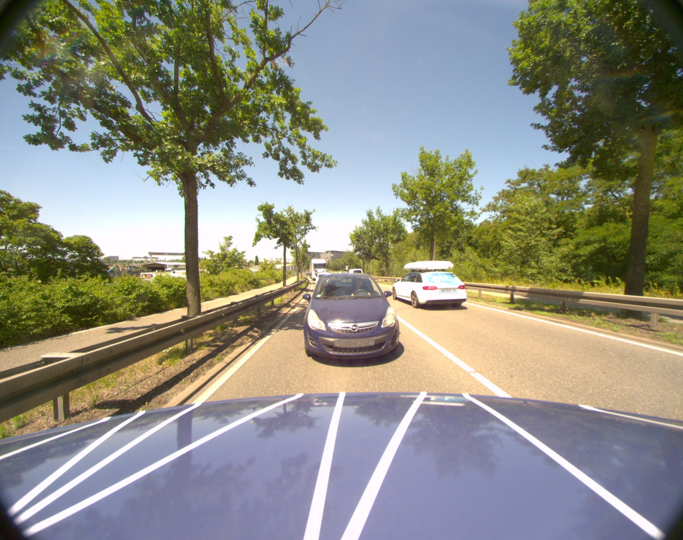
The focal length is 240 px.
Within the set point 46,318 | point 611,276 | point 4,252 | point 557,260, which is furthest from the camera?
point 611,276

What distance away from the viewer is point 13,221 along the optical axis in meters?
9.56

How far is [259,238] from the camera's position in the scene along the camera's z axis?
51.3 feet

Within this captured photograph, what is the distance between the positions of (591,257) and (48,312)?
101 ft

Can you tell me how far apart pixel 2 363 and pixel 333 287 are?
232 inches

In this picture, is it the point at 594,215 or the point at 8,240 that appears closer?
the point at 8,240

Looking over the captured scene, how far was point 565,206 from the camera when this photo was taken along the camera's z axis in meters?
20.2

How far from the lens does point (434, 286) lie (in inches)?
298

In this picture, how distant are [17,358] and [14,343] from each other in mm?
564

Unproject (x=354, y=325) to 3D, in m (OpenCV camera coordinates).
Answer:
(0.17, 0.83, 3.77)

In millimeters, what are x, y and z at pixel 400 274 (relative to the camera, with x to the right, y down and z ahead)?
(10428, 314, 43737)

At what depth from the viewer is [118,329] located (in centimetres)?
661

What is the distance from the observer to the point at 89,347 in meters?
5.03

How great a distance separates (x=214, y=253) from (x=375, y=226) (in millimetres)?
16988

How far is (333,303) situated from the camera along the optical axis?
5992 mm

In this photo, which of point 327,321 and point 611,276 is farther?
point 611,276

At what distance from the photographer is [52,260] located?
9.82m

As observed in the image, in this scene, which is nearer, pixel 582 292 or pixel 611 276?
pixel 582 292

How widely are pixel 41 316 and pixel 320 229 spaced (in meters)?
26.0

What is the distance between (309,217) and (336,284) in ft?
81.5

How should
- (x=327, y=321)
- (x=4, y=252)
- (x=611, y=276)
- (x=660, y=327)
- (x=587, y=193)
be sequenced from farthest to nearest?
(x=587, y=193)
(x=611, y=276)
(x=4, y=252)
(x=660, y=327)
(x=327, y=321)

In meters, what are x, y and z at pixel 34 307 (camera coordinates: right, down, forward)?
(-6.57, 0.73, 5.11)

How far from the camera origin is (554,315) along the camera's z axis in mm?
7304
